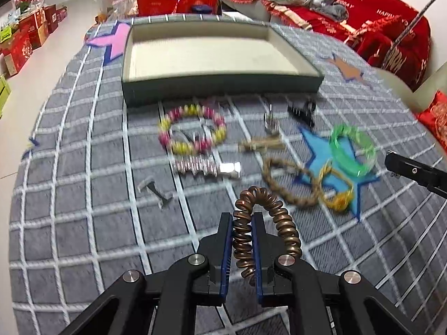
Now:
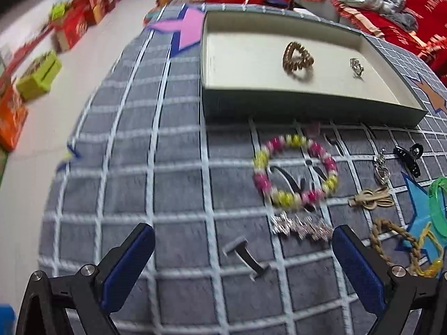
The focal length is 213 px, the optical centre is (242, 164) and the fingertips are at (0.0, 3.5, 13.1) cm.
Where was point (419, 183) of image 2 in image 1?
[317, 133]
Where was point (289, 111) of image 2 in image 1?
[190, 91]
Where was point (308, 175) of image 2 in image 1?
[201, 131]
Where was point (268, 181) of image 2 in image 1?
[170, 138]
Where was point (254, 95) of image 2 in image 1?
[160, 82]
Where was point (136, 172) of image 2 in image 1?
[79, 146]
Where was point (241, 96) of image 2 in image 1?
[148, 83]
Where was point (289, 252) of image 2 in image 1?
[187, 185]
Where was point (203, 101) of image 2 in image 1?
[124, 93]
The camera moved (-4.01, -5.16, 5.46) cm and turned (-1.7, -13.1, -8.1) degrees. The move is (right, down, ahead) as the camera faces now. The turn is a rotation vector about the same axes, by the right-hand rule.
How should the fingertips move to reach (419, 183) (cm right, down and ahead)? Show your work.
Match in image 1: (317, 133)
Lens distortion: too large to triangulate
Depth by eye ~ 18.0 cm
Right of the camera ~ 20.2 cm
Down from the camera ~ 2.1 cm
From the fingertips = (right, down, depth) - fingertips = (20.2, 2.1, 18.0) - (0.0, 3.5, 13.1) = (20.2, -1.4, 4.9) cm
Is that point where the fingertips would close? no
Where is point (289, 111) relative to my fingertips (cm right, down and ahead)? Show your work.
Match in image 1: (190, 91)
Lens distortion: too large to triangulate
Depth by eye ~ 18.8 cm
Right of the camera ~ 4.3 cm
Down from the camera ~ -5.0 cm
From the fingertips = (right, down, depth) - fingertips = (4.3, -5.0, 18.8) - (0.0, 3.5, 13.1) = (4.3, -8.5, 5.7) cm
Is that point where the fingertips would close? no
